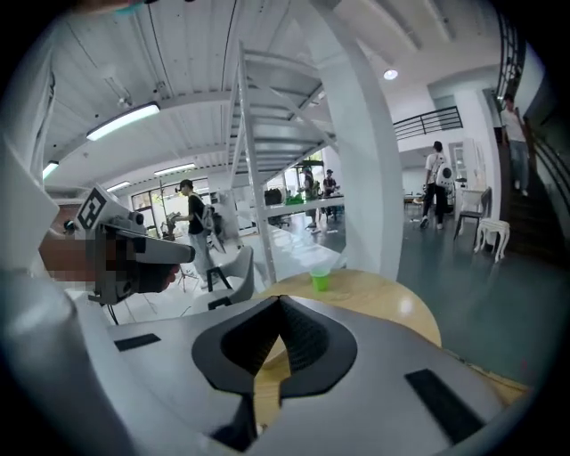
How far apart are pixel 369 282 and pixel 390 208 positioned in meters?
0.350

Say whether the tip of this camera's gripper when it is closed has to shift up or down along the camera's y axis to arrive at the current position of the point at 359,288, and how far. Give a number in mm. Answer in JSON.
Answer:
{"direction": "down", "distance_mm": 171}

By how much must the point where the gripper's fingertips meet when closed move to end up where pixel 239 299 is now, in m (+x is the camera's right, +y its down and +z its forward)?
(-0.246, 0.348, 0.582)

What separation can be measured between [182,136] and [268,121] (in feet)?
9.823

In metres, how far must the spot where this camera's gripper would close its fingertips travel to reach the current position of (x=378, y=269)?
0.665

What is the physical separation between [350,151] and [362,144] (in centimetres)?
7.3

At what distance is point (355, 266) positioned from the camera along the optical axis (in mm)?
691

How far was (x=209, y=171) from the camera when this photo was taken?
3.902 metres

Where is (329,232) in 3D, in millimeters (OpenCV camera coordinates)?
(1036, 74, 2943)

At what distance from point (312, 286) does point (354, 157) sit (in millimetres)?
614

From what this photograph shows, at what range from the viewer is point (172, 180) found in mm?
3474

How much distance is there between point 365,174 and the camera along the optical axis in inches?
20.70

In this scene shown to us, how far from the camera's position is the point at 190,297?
1.487 m

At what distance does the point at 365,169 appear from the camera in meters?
0.520

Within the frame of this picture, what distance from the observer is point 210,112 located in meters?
1.795

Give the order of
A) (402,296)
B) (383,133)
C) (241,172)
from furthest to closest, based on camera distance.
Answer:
(241,172) → (383,133) → (402,296)

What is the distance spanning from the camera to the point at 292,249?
1.159m

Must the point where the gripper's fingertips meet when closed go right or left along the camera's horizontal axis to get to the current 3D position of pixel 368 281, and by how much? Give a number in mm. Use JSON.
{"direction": "right", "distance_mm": 341}

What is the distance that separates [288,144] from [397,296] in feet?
3.349

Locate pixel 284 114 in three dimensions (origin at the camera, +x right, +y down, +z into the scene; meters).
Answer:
(0.005, -1.068, 1.035)

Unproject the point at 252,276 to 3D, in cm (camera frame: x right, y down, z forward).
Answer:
(-20.1, 30.5, 81.9)

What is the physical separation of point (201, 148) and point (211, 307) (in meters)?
3.730

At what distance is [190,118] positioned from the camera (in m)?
1.704

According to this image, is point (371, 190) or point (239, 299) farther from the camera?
point (239, 299)

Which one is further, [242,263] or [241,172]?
[241,172]

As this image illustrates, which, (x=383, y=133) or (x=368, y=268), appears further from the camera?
(x=368, y=268)

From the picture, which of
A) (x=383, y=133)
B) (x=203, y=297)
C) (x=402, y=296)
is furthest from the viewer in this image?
(x=203, y=297)
